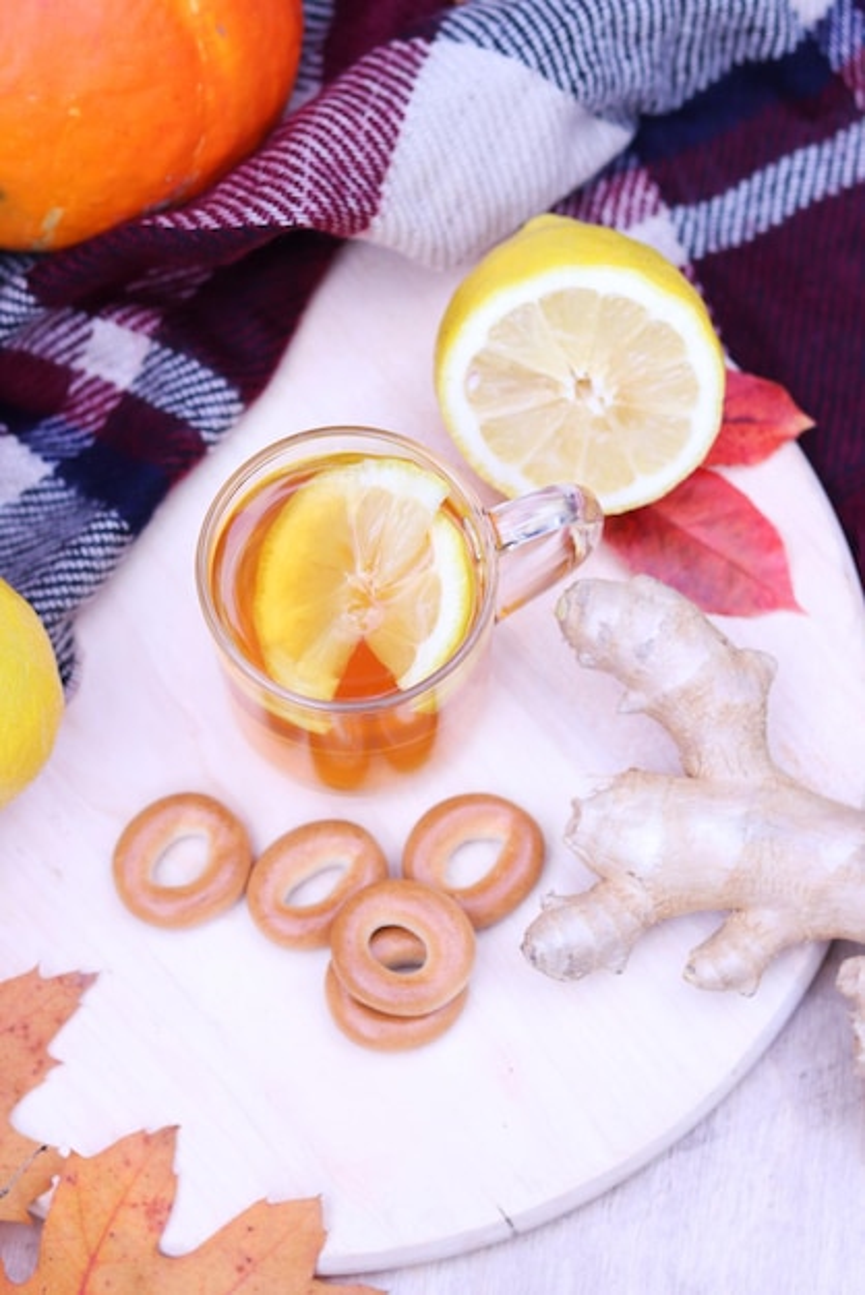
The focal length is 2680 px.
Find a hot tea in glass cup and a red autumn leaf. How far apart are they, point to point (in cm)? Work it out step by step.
Hot tea in glass cup: at (371, 596), depth ≈ 62.5 cm
Red autumn leaf: at (708, 547), depth ≈ 67.4 cm
Offset in the image plane ≈ 8.5 cm
Depth offset = 67.4 - 62.5 = 4.9 cm
Straight-line distance = √(offset in the image plane² + depth offset²) = √(8.5² + 4.9²) = 9.8 cm
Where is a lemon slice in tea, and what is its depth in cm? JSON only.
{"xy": [363, 578], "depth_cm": 62.6}
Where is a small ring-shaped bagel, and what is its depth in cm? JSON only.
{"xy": [419, 923], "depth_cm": 62.2}
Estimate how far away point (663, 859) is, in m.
0.616
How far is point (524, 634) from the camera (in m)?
0.665
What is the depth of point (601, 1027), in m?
0.625
